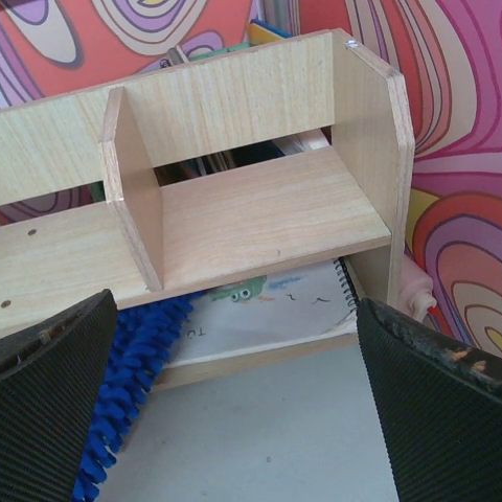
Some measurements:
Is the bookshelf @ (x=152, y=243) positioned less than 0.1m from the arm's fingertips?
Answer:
no
